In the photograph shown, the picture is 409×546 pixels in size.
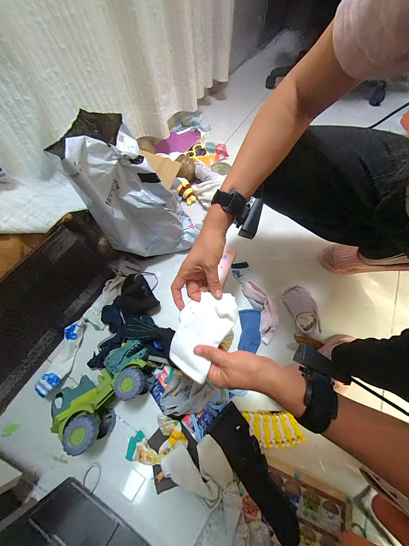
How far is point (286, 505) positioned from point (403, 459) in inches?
12.67

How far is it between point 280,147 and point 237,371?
1.166 ft

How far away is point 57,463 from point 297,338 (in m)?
0.63

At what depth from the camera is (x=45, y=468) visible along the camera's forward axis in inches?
16.42

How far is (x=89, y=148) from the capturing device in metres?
0.34

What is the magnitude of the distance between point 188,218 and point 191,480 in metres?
0.66

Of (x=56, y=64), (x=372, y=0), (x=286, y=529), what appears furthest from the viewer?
(x=56, y=64)

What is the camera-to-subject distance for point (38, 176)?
473 mm

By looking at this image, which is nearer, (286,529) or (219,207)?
(219,207)

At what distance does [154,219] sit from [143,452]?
21.46 inches

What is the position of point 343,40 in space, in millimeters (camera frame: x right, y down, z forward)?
(145, -243, 194)

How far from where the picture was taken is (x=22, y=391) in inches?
19.30

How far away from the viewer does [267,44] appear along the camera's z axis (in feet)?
4.72

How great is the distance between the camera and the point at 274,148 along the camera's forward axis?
0.992ft

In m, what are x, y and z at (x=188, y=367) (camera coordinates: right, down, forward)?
(-0.026, 0.150, 0.296)

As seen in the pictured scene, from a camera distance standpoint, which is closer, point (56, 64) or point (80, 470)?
point (80, 470)

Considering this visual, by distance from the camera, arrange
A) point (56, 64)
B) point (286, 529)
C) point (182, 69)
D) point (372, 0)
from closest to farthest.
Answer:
point (372, 0)
point (286, 529)
point (56, 64)
point (182, 69)

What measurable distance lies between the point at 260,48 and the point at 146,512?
2469 mm

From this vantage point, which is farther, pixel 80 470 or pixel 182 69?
pixel 182 69

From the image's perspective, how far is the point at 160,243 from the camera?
569mm

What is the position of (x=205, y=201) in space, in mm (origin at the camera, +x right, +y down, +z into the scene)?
(4, -277, 717)

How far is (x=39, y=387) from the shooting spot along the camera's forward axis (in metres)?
0.46

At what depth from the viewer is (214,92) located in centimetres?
119.3
